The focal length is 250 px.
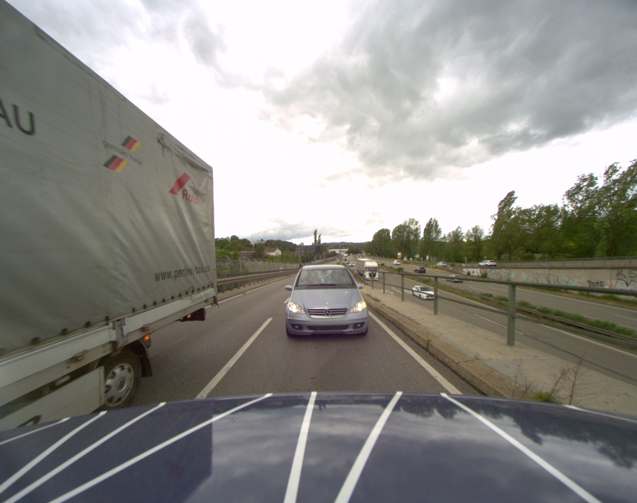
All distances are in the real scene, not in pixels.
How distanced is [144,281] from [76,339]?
0.85 metres

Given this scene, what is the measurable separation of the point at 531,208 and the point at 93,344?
6531 cm

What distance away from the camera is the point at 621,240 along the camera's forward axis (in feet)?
158

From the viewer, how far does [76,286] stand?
193 centimetres

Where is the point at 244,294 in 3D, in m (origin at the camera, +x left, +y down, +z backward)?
(4.55, 2.67, -15.08)

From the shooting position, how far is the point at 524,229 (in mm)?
48661

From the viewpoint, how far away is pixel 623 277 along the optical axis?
94.9 feet

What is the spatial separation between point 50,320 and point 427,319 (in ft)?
22.6

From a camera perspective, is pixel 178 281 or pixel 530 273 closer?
pixel 178 281

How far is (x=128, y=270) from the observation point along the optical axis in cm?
249

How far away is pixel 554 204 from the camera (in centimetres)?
5203

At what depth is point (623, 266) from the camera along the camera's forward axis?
1143 inches

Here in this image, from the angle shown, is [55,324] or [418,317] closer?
[55,324]

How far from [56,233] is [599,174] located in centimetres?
6912

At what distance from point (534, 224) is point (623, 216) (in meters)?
10.4

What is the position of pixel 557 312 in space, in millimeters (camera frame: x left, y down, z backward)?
(-19773, 5127, -21012)

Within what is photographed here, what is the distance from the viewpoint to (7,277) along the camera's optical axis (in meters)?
1.48

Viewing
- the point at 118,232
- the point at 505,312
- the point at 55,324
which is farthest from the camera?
the point at 505,312

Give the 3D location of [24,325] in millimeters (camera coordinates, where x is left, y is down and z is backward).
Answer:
(1887, 480, -1557)

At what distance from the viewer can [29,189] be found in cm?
165

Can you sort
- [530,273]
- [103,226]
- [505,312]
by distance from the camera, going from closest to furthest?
[103,226] < [505,312] < [530,273]

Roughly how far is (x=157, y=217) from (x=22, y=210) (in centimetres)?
148

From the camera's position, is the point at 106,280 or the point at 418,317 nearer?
the point at 106,280
